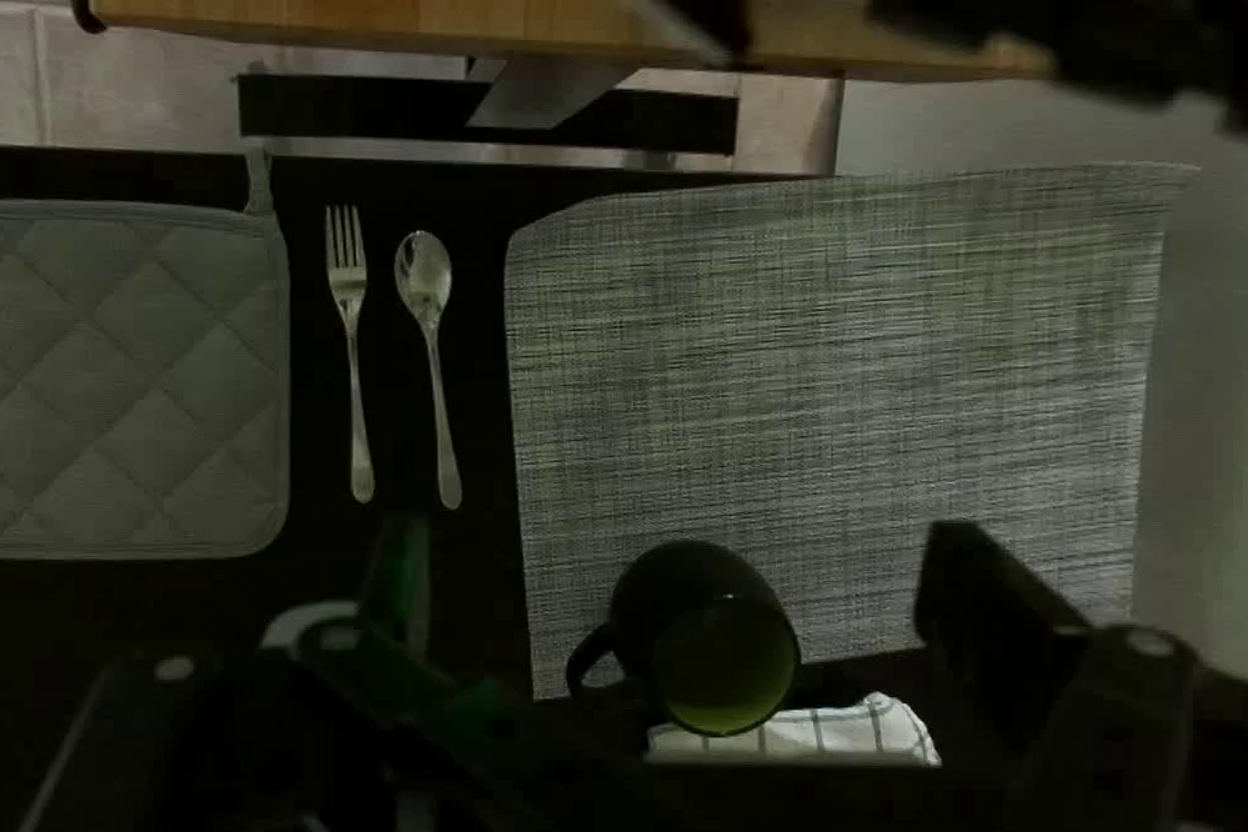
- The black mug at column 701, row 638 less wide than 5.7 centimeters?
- no
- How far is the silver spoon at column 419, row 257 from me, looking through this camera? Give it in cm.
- 53 centimeters
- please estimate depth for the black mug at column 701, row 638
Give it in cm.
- 51 centimeters
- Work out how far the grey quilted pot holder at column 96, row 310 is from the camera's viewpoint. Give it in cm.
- 53 centimeters
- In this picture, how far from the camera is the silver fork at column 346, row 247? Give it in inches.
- 21 inches
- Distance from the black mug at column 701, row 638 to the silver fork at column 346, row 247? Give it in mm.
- 304 millimeters
